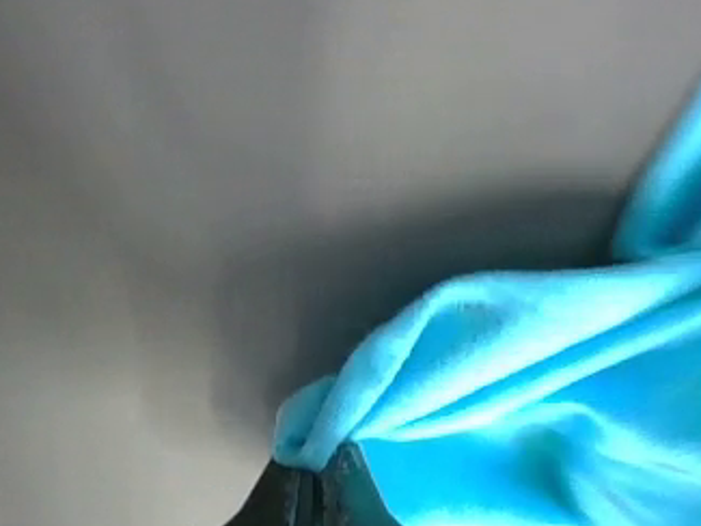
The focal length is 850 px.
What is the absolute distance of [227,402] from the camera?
16.7cm

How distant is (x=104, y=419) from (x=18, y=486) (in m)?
0.026

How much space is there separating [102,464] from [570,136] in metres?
0.111

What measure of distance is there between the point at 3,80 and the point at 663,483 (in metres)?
0.134

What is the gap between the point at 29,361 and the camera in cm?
14.1

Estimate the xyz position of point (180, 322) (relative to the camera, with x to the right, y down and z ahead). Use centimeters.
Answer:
(-3.0, 1.0, 14.6)

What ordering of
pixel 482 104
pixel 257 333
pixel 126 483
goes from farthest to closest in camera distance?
pixel 126 483 > pixel 257 333 > pixel 482 104

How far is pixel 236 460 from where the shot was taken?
183mm

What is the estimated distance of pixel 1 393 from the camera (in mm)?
145

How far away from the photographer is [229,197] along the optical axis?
0.130 m

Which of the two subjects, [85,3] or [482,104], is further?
[482,104]

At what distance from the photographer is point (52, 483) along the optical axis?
0.553 feet

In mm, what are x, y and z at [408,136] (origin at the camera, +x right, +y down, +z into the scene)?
(9, -19, 133)

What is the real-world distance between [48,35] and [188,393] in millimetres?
79

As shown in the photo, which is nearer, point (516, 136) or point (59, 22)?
point (59, 22)

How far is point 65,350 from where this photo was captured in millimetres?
143

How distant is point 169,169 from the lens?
123 mm

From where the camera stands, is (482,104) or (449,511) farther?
(449,511)

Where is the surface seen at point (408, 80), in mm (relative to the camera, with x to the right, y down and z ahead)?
(8, -26, 126)

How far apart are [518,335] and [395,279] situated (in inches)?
0.96

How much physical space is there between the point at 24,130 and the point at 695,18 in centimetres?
10.0

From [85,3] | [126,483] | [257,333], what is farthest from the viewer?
[126,483]

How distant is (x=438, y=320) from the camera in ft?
0.495
